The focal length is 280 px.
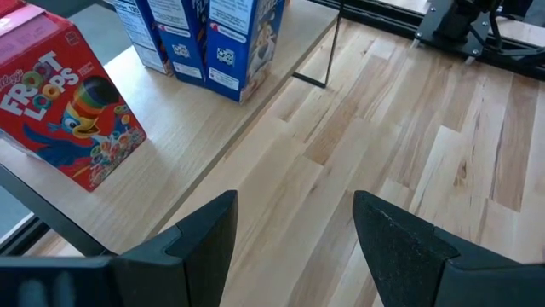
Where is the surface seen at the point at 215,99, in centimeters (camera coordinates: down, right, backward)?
(-6.1, -6.4, -30.0)

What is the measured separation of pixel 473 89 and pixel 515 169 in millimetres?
170

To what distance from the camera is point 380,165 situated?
42.4 cm

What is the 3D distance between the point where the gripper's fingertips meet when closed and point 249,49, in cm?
17.7

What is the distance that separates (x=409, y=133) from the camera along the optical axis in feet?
1.496

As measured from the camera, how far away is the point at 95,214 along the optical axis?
23.1 centimetres

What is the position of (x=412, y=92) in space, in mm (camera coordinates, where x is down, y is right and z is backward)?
(-117, 255, -506)

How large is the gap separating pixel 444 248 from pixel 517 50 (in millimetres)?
664

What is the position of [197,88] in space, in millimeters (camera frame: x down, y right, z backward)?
(-76, -86, -309)

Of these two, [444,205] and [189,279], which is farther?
[444,205]

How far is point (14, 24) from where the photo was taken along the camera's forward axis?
160 millimetres

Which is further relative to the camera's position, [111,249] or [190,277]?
[111,249]

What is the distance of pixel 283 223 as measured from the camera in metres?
0.377

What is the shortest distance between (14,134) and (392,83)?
0.534 meters

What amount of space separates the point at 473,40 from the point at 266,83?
0.492 m

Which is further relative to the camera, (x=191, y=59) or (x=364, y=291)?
(x=364, y=291)

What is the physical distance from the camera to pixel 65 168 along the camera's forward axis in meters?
0.209

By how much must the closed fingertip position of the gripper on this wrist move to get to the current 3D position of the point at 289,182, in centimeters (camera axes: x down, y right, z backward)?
(2.1, 1.2, -30.0)

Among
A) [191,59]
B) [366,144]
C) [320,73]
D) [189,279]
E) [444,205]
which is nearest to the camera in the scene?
[189,279]

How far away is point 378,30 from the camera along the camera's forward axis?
60.9 centimetres

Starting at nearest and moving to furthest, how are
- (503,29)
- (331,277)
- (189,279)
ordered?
(189,279) → (331,277) → (503,29)

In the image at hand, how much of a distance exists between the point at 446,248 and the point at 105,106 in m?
0.238

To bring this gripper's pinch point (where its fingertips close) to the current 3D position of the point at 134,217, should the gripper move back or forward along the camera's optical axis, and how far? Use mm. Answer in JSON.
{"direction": "forward", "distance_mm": 120}

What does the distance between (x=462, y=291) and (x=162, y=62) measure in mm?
321

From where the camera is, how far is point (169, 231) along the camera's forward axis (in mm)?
71

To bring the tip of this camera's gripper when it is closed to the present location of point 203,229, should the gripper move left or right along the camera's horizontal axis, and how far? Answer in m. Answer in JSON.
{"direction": "left", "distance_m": 0.029}

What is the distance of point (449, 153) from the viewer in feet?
1.424
